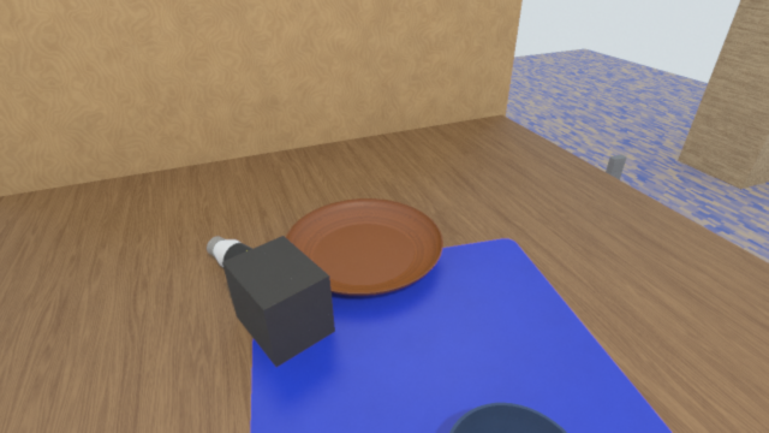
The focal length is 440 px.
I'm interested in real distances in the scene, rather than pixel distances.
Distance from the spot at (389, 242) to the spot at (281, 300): 27 cm
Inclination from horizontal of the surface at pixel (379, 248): 0°
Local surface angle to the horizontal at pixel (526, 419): 77°
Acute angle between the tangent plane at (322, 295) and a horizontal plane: 90°
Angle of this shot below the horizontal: 33°
